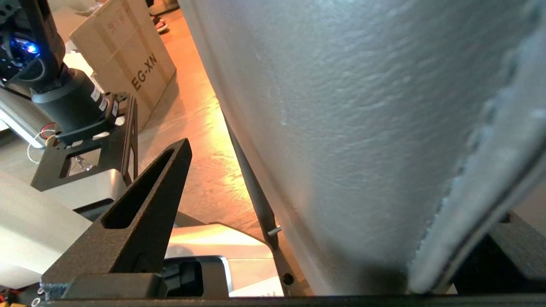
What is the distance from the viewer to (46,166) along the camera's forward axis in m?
0.44

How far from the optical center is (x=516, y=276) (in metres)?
0.06

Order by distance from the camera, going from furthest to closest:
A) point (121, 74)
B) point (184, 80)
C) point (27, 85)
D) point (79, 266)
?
point (184, 80), point (121, 74), point (27, 85), point (79, 266)

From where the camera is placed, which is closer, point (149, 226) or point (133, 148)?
point (149, 226)

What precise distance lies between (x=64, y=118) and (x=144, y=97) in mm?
937

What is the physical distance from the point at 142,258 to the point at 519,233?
0.322ft

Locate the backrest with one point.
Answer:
(341, 106)

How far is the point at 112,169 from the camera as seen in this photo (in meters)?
0.40

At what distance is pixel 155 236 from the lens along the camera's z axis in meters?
0.09

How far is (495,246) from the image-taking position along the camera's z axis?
65mm

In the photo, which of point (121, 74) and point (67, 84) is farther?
point (121, 74)

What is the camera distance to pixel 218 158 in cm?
107.5

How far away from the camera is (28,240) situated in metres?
0.23

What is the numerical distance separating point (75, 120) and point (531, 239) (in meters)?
0.55

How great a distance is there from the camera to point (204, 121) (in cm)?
124.6

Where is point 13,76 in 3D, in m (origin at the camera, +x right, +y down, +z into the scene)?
(-0.339, -0.102, 0.355)

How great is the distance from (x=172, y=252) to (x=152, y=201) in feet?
1.82

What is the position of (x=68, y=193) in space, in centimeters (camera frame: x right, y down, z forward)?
(-29.2, 5.4, 38.5)
